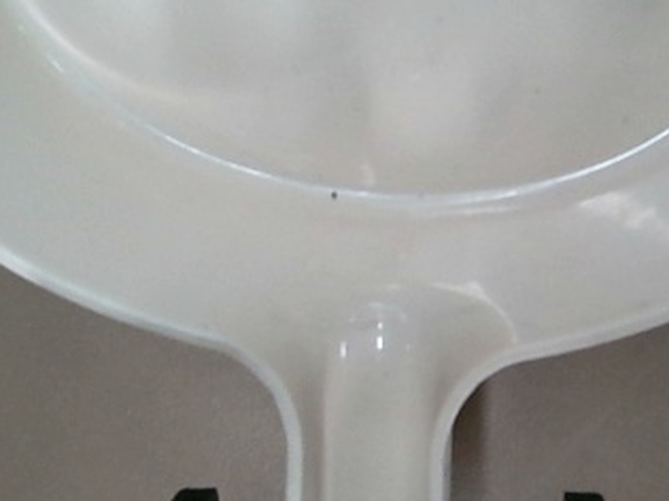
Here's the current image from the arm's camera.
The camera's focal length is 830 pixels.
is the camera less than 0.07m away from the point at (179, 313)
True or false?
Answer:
false
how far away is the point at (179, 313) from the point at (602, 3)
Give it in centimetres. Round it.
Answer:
Roughly 11cm.
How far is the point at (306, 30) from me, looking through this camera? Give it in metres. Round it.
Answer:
It's about 0.19m away.
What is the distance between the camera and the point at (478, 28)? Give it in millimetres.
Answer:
181mm.
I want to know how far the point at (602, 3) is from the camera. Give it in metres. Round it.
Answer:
Its depth is about 0.18m.
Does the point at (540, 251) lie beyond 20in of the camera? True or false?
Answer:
false
